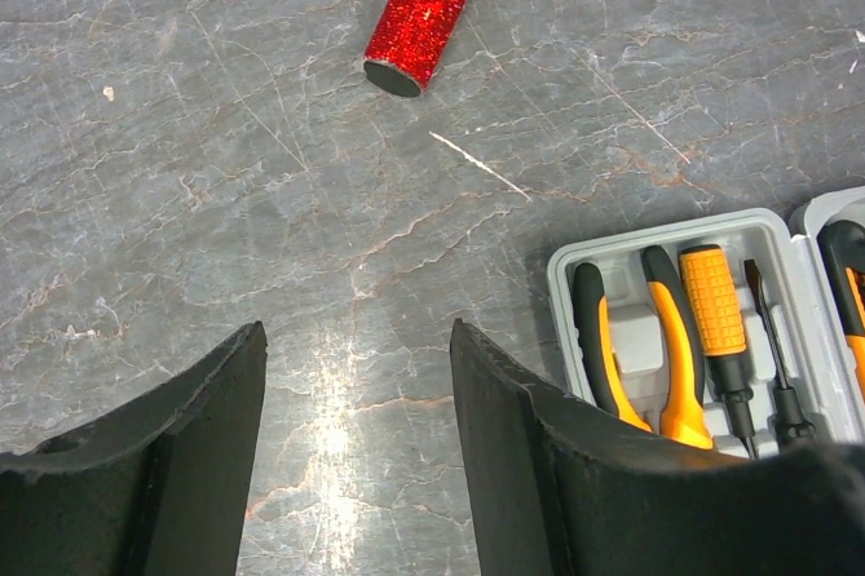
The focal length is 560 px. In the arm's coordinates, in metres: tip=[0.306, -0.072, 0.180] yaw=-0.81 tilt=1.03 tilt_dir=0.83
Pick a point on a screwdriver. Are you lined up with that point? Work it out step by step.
Screwdriver: pixel (793, 428)
Spot straight below the gripper: (392, 344)
Offset right in the image: about 0.196 m
Offset up in the image: about -0.043 m
Image right, in the arm's axes = (cos(yaw), sin(yaw)) = (cos(-0.81), sin(-0.81)) = (0.689, -0.724)
Image up, in the arm's axes = (-sin(yaw), cos(yaw)) = (0.724, 0.689)
Move = offset right * image right + offset up * image up = 0.196 * (0.689, -0.724) + (-0.043) * (0.724, 0.689) = (0.104, -0.172) m
Target = tip + move = (0.306, -0.072) + (0.104, -0.172) = (0.410, -0.244) m
Length of the move = sqrt(0.104^2 + (-0.172)^2) = 0.201 m
Lined up (within 0.02 m)? 0.201 >= 0.02, so no
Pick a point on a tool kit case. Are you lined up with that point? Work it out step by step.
Tool kit case: pixel (750, 233)
Spot straight below the gripper: (392, 344)
Offset right in the image: about 0.185 m
Offset up in the image: about 0.055 m
Image right, in the arm's axes = (cos(yaw), sin(yaw)) = (cos(-0.81), sin(-0.81)) = (0.689, -0.724)
Image up, in the arm's axes = (-sin(yaw), cos(yaw)) = (0.724, 0.689)
Move = offset right * image right + offset up * image up = 0.185 * (0.689, -0.724) + 0.055 * (0.724, 0.689) = (0.167, -0.096) m
Target = tip + move = (0.306, -0.072) + (0.167, -0.096) = (0.473, -0.168) m
Length of the move = sqrt(0.167^2 + (-0.096)^2) = 0.193 m
Lined up (within 0.02 m)? 0.193 >= 0.02, so no
